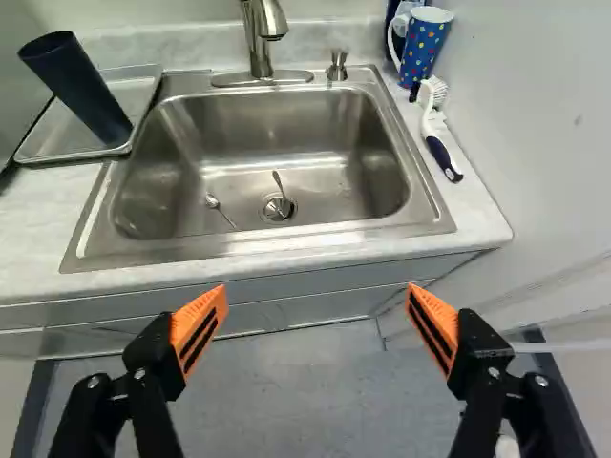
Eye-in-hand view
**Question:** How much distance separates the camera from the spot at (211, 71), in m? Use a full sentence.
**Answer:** The spot at (211, 71) is at a depth of 0.595 m.

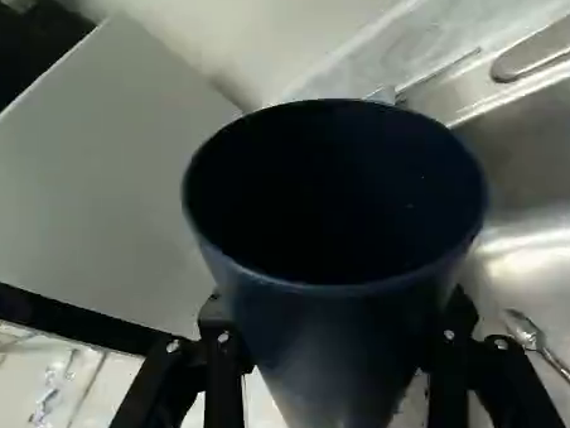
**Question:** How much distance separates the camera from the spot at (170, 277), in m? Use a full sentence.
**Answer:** The spot at (170, 277) is at a depth of 0.389 m.

